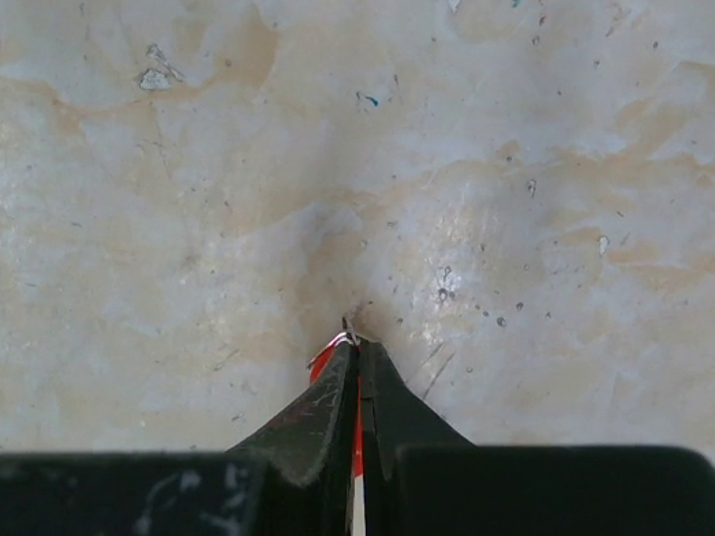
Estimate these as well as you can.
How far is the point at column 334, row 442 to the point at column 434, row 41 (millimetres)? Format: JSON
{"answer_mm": 115}
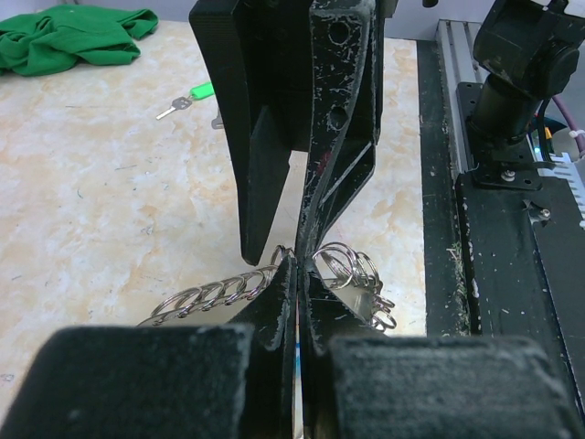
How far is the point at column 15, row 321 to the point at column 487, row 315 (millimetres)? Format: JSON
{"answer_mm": 390}
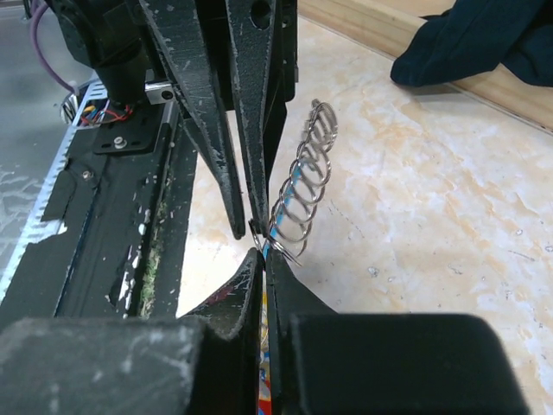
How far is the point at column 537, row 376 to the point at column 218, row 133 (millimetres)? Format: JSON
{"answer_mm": 263}
